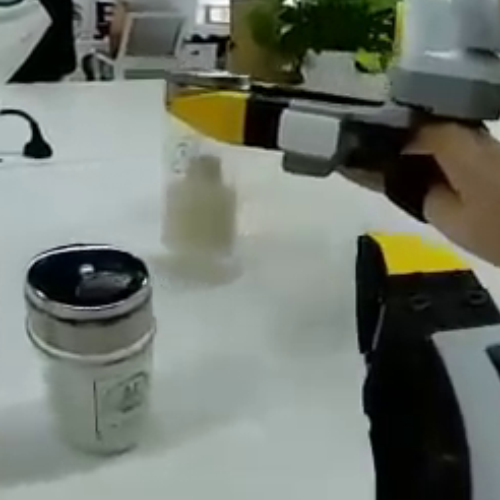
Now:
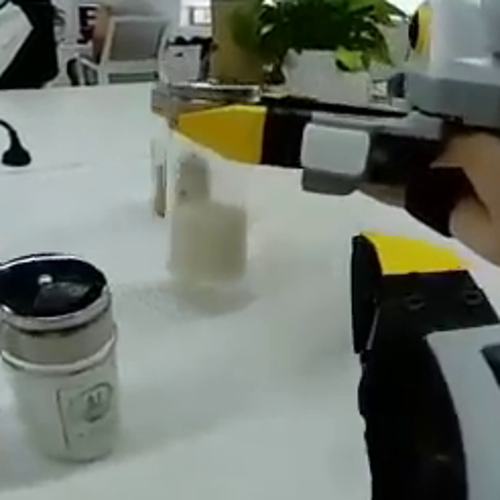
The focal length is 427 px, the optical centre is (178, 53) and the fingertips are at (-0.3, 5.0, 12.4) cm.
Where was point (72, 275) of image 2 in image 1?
[113, 265]
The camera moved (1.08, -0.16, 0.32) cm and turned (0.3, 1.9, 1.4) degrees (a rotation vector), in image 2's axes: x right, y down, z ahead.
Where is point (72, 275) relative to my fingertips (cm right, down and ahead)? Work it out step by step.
In image 1: (113, 265)
Lens distortion: too large to triangulate
Depth ≈ 12.9 cm
Right of the camera ≈ -3.6 cm
Down from the camera ≈ 7.6 cm
Offset = (right, down, depth) − fingertips = (-3.6, 7.6, 12.9) − (-0.3, 5.0, 12.4) = (-3.3, 2.6, 0.5) cm
Is that point where the fingertips would close? no
